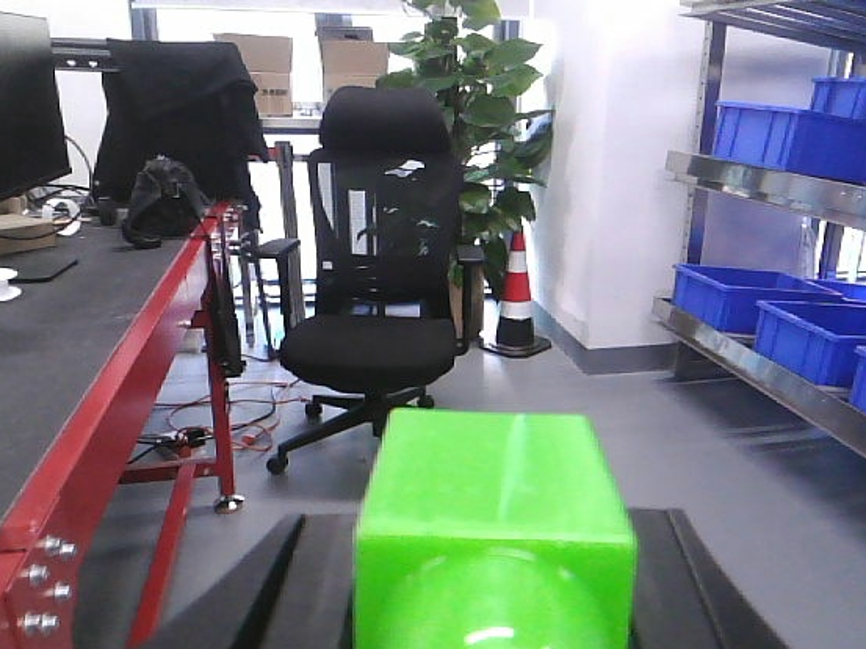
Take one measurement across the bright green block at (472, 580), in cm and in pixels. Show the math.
Physical size ≈ 3.1 cm
Endpoints: (354, 579), (634, 582)
Size in the image = sqrt((634 - 354)^2 + (582 - 579)^2) = 280 px
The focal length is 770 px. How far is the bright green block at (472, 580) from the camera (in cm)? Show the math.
Distance = focal length * physical size / size in the image = 770 * 3.1 / 280 = 8.5 cm
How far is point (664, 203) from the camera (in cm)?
276.1
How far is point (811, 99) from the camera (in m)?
2.546
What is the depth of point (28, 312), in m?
1.205
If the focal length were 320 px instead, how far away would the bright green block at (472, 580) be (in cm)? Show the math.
Distance = focal length * physical size / size in the image = 320 * 3.1 / 280 = 3.5 cm
